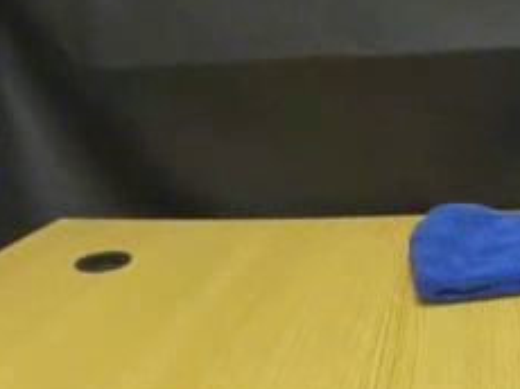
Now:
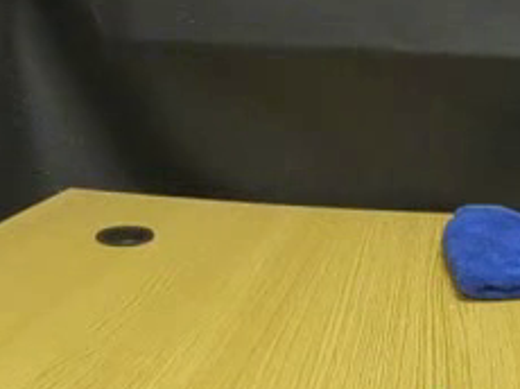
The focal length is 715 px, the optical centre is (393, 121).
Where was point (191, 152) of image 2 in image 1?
[176, 173]
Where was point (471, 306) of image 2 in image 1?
[429, 311]
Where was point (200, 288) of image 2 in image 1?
[166, 308]
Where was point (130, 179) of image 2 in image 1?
[118, 205]
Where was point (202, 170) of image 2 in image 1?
[189, 190]
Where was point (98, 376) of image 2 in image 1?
out of view
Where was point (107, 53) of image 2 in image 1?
[83, 82]
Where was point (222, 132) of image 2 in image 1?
[200, 150]
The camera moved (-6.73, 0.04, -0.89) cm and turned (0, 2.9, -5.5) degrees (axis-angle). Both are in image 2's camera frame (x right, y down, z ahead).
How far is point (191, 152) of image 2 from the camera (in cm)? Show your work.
Same point in image 1: (176, 173)
Lens distortion: too large to triangulate
Depth by eye: about 78.3 cm
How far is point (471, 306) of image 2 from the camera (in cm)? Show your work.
Same point in image 1: (429, 311)
Lens distortion: too large to triangulate
Depth by eye: about 48.4 cm
